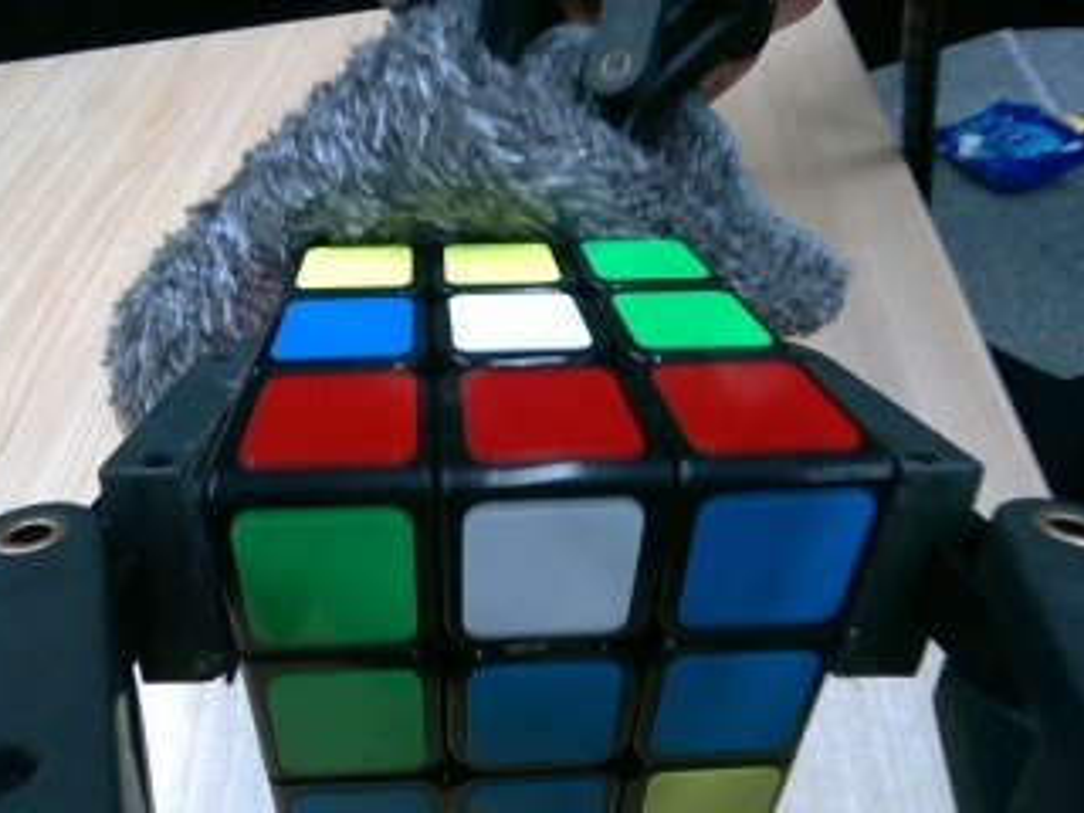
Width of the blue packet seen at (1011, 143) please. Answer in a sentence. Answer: The width of the blue packet seen at (1011, 143) is 16.8 centimeters.
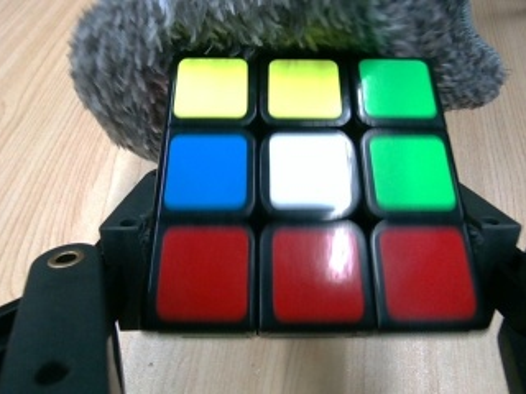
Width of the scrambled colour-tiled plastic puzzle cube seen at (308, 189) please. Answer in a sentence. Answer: The width of the scrambled colour-tiled plastic puzzle cube seen at (308, 189) is 6.3 centimeters.
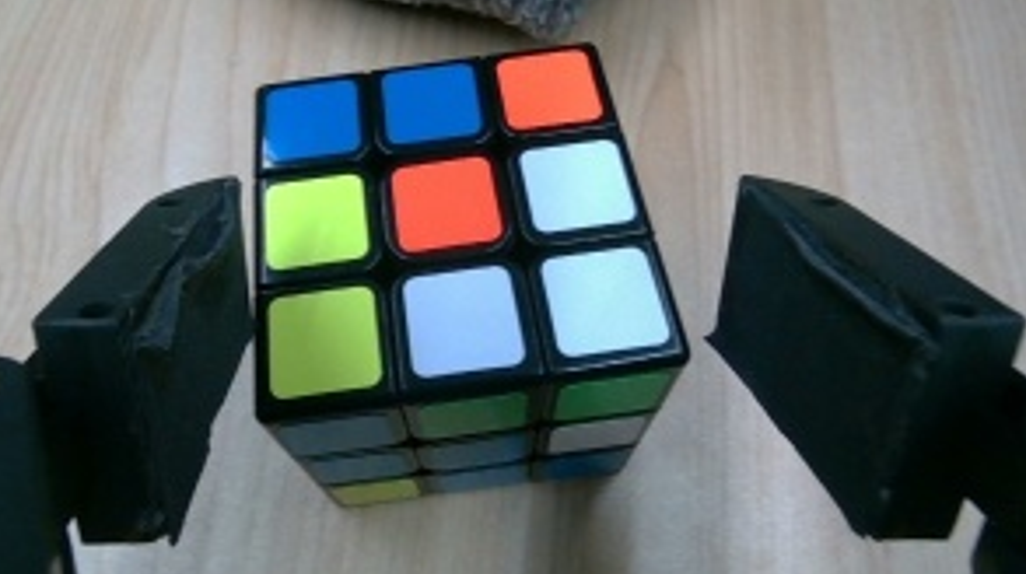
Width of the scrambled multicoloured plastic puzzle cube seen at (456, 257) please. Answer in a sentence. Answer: The width of the scrambled multicoloured plastic puzzle cube seen at (456, 257) is 5.0 centimeters.
